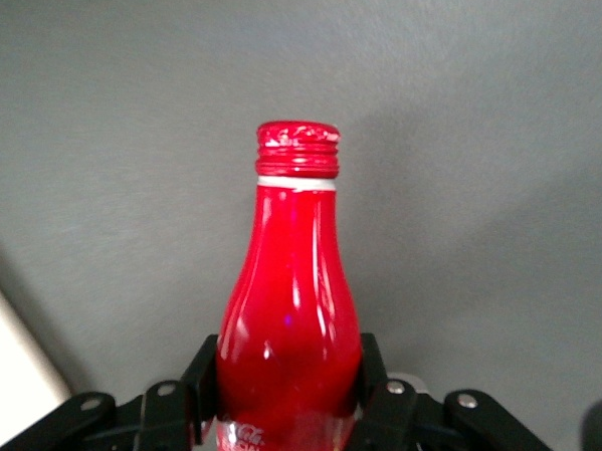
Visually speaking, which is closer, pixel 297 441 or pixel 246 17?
pixel 297 441

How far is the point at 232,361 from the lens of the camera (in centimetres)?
12.2

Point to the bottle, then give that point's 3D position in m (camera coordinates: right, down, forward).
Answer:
(289,310), at (-0.003, 0.026, 0.117)

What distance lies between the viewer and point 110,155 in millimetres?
195

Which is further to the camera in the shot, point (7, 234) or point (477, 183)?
point (7, 234)

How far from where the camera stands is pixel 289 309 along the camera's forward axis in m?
0.117

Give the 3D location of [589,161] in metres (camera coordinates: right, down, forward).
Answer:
(0.137, -0.031, 0.179)

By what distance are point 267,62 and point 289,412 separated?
0.492ft

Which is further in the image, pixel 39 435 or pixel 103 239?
pixel 103 239

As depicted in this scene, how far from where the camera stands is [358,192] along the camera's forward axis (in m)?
0.188

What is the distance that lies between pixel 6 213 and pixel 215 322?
123 mm

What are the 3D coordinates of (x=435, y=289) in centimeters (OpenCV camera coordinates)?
(6.7, 3.2, 19.2)

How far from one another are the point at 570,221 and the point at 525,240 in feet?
0.076

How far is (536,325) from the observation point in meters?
0.192

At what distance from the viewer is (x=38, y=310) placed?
0.689ft

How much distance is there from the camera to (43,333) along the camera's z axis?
212 millimetres

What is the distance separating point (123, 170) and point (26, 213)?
0.058m

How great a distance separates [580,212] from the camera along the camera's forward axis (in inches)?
7.19
